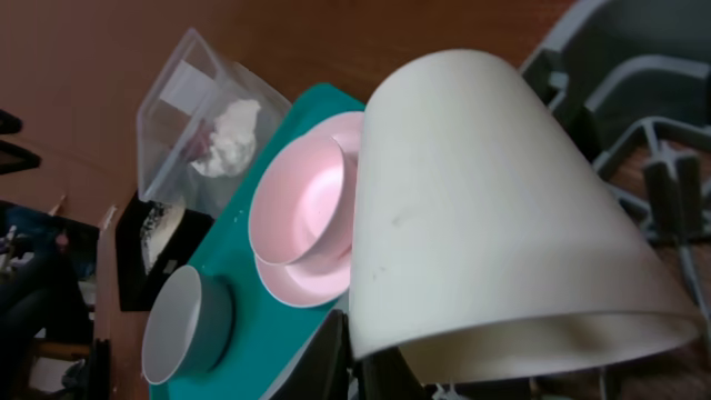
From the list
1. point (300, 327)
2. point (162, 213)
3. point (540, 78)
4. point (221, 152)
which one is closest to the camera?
point (540, 78)

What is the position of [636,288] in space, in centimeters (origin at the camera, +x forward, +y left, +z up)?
(6.7, -5.3, -1.7)

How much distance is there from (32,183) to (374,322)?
1.01 metres

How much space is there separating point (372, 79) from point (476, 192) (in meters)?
0.33

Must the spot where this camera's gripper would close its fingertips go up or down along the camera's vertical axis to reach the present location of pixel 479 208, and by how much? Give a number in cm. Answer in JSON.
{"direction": "up", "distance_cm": 3.3}

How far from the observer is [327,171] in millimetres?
351

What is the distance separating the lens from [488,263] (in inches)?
2.72

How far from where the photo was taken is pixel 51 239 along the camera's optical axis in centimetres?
324.5

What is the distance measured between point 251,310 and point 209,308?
0.04 metres

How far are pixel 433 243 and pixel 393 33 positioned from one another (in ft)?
1.21

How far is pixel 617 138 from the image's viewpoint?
0.18 metres

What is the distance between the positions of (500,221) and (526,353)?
0.235 feet

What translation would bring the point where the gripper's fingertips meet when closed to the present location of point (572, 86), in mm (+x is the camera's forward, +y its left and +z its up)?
(58, -94, 83)

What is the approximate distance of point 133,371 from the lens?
50.2 cm

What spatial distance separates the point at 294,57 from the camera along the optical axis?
0.54m

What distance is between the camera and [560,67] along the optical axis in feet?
0.48

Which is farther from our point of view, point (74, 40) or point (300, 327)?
point (74, 40)

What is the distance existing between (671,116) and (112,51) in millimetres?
920

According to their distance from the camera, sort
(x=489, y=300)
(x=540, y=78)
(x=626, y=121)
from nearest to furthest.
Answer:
1. (x=489, y=300)
2. (x=540, y=78)
3. (x=626, y=121)

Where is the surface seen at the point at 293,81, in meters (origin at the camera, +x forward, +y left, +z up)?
(0.507, 0.083, 0.164)

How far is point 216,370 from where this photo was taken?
371 millimetres

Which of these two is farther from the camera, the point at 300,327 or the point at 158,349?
the point at 158,349

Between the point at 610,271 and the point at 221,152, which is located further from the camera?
the point at 221,152

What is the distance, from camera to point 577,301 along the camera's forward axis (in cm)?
6.3

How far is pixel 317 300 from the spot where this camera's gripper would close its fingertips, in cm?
20.0

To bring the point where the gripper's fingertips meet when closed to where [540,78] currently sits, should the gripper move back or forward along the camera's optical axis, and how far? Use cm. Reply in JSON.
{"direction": "forward", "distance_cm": 5.7}

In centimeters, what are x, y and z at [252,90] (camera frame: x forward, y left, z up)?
(44.1, 12.2, 13.2)
